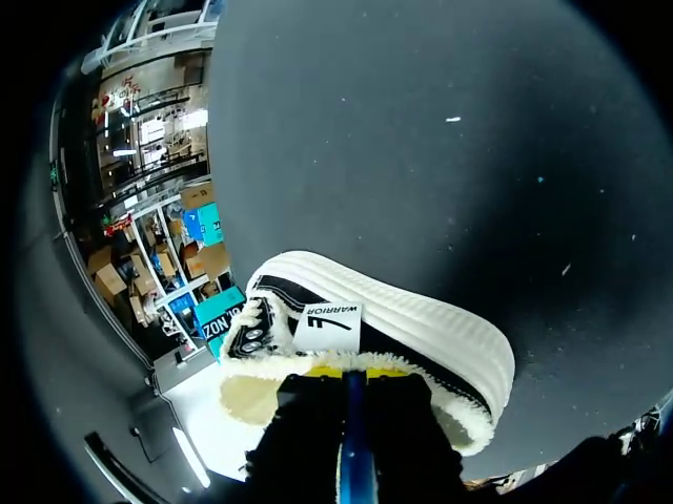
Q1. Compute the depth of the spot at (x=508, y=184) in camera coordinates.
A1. About 6.6 cm from the camera.

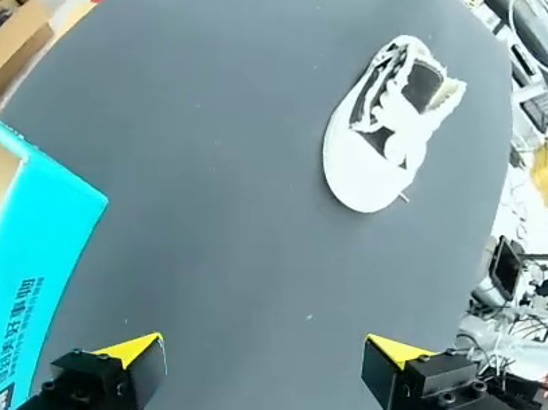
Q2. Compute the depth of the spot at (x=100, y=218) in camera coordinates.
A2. About 24.6 cm from the camera.

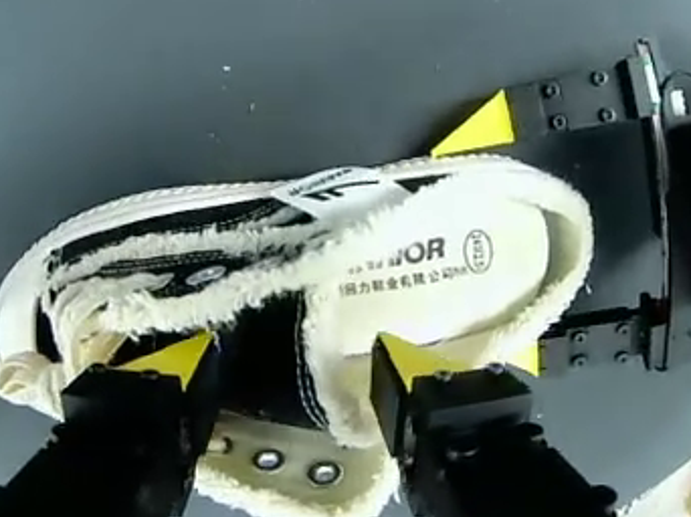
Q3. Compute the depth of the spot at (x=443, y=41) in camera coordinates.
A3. About 17.1 cm from the camera.

